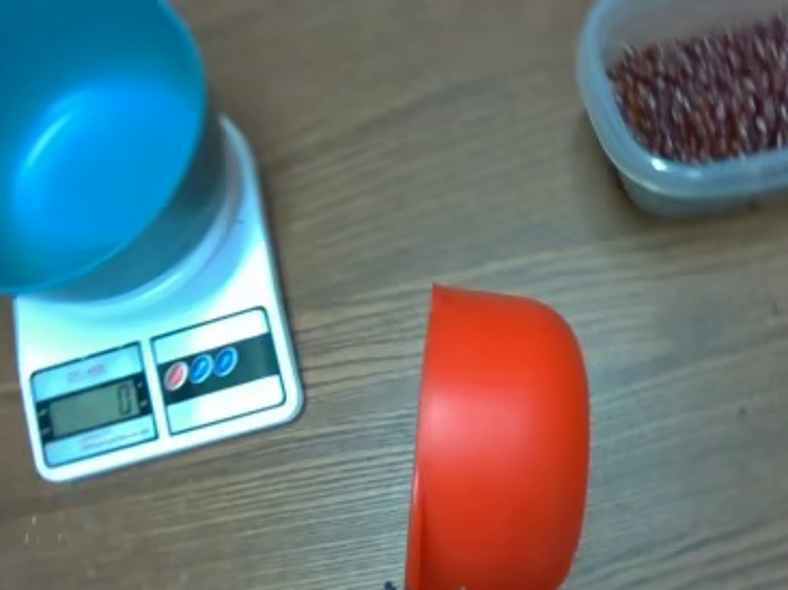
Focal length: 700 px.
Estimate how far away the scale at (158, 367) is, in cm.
40.9
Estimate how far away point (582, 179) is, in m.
0.393
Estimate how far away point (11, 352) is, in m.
0.421
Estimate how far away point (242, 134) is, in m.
0.432
